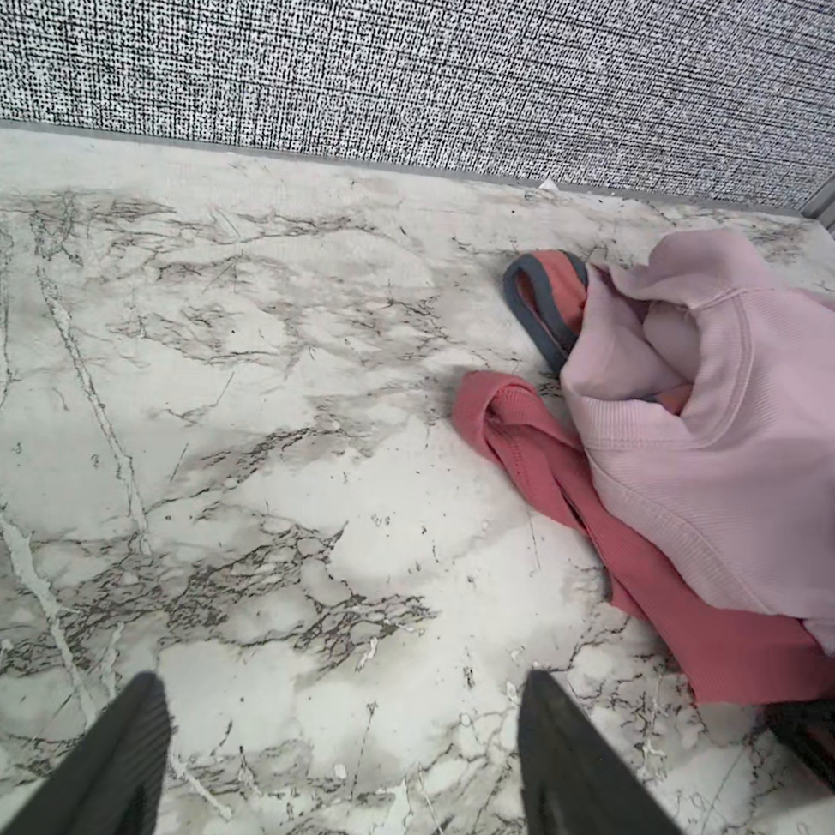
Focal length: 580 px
If a hand at the photo's centre retreats from the cloth near column 751, row 659, does it go left or right?
left
If a pan meant to centre the cloth near column 751, row 659 went the wrong way, which edge of the view would the cloth near column 751, row 659 drift toward, left or right?
right
